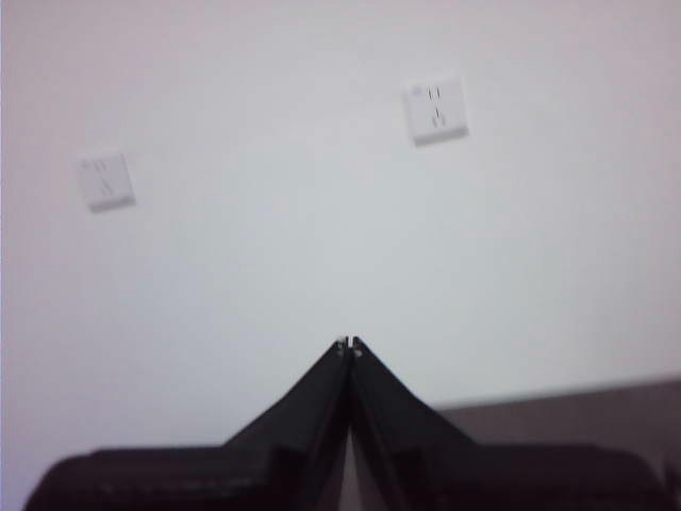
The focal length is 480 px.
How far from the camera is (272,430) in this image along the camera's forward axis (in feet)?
0.28

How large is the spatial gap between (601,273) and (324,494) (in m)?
0.82

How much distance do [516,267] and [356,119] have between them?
357mm

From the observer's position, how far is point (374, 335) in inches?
33.07

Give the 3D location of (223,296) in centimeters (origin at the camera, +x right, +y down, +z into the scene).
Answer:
(-21.8, 7.0, 84.6)

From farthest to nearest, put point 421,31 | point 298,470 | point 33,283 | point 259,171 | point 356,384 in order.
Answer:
1. point 33,283
2. point 259,171
3. point 421,31
4. point 356,384
5. point 298,470

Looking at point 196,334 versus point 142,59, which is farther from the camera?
point 196,334

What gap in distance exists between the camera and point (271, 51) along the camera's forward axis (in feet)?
2.50

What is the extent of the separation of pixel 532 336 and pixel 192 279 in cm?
59.2

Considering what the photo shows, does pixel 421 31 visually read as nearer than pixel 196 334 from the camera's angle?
Yes

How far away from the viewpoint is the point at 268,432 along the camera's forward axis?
0.272 ft

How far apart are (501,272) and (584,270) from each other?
0.13m

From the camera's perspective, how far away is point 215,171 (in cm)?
80.4

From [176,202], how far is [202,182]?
59 mm

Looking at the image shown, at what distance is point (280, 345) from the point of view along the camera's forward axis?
33.75 inches

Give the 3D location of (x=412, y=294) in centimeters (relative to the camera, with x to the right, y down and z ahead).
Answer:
(10.9, 6.5, 82.1)

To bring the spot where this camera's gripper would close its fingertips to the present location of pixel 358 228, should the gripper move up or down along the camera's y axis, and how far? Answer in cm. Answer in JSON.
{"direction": "up", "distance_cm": 7.4}

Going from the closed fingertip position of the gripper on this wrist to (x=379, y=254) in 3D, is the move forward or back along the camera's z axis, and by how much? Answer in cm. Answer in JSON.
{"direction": "forward", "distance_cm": 68.0}

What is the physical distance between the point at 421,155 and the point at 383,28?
20.1 cm

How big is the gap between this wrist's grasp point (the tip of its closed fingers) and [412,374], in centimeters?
74.5

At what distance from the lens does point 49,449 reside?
0.92 meters

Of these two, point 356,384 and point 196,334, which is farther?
point 196,334

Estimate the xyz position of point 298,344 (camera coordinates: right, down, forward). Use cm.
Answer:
(-8.8, 15.6, 85.5)

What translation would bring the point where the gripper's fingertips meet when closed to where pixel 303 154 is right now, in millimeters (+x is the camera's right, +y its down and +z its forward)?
(-73, -193, 656)

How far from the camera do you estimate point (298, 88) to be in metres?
0.77

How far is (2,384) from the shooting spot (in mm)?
903

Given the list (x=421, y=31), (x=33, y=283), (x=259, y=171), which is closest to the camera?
(x=421, y=31)
